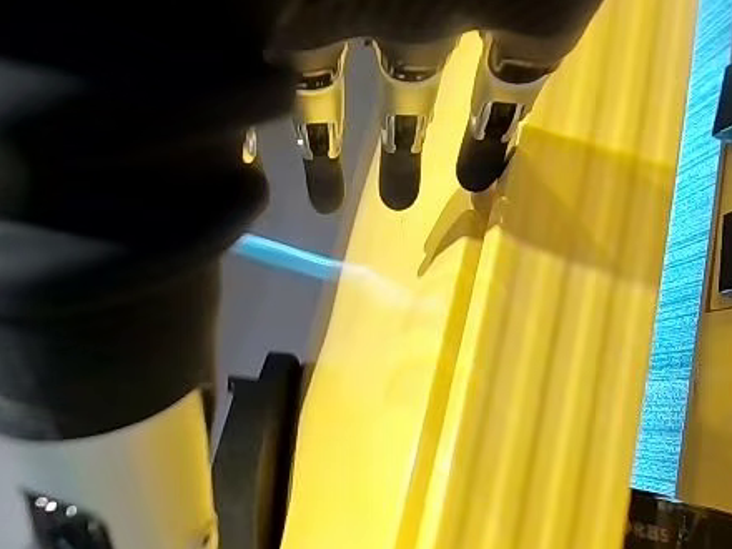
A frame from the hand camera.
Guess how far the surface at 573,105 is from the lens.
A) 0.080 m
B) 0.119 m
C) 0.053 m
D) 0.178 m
B
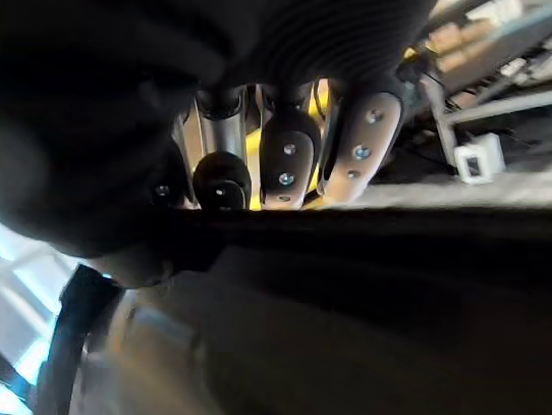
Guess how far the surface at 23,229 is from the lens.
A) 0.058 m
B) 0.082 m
A
